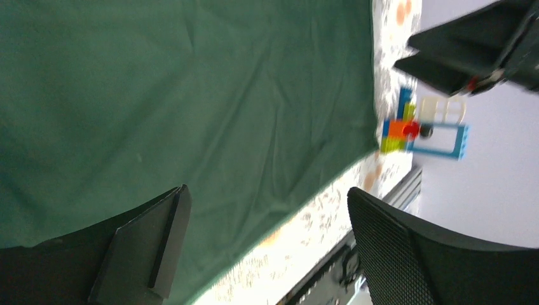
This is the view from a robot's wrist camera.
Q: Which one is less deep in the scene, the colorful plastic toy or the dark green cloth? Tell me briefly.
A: Going with the dark green cloth.
